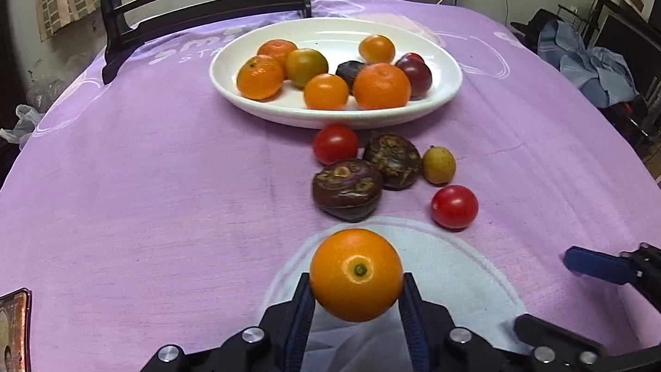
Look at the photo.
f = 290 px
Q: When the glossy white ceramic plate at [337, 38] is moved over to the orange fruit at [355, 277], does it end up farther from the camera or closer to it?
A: closer
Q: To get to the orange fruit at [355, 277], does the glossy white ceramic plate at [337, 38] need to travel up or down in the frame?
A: down
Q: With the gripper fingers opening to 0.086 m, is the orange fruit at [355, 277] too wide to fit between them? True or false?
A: false
